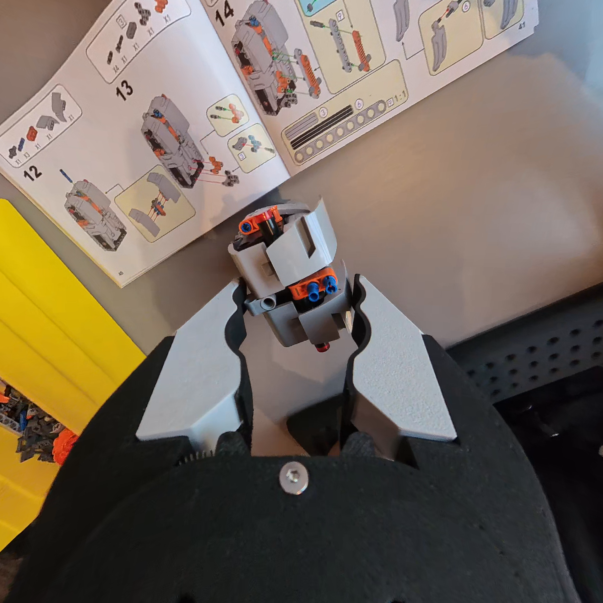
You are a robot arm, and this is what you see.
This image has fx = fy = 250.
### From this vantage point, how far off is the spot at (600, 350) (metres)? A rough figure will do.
0.27 m

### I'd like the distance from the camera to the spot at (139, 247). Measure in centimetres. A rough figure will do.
22 cm

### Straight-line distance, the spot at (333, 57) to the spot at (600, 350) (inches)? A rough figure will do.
15 in

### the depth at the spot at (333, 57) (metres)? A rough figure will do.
0.16 m

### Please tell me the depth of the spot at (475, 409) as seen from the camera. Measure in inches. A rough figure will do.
3 in

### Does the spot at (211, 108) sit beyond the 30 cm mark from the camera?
no

